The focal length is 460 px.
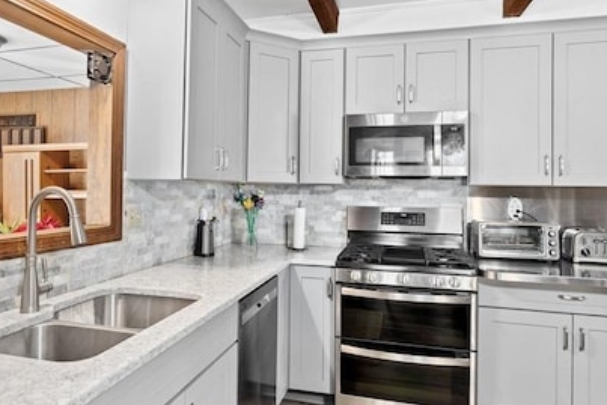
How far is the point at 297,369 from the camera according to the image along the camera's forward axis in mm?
2853

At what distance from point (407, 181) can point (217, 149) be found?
1413 mm

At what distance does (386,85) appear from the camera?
3054mm

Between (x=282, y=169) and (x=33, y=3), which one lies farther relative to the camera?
(x=282, y=169)

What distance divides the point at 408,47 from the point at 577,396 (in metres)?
2.18

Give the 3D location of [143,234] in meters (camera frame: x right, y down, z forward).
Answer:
(-0.81, 0.16, 2.30)

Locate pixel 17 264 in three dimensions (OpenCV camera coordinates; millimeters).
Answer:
(-996, 213, 1558)

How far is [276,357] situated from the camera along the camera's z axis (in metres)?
2.61

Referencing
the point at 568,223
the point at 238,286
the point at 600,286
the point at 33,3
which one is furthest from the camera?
the point at 568,223

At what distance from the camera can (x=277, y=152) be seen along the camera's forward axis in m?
3.13

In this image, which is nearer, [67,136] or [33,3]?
[33,3]

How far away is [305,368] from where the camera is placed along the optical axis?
2.84 meters

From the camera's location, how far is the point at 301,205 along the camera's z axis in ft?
11.4

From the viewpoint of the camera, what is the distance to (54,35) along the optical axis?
170cm

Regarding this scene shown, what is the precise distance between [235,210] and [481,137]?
1.77 metres

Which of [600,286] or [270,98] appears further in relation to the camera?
[270,98]

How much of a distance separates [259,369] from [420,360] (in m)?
0.88

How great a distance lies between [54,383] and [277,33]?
2.60 meters

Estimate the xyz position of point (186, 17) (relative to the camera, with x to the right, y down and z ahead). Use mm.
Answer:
(-543, -854, 2065)

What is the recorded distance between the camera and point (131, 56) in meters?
2.11

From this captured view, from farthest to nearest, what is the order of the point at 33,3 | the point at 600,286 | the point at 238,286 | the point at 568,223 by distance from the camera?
the point at 568,223, the point at 600,286, the point at 238,286, the point at 33,3

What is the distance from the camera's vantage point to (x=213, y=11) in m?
2.36

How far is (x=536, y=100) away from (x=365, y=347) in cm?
179
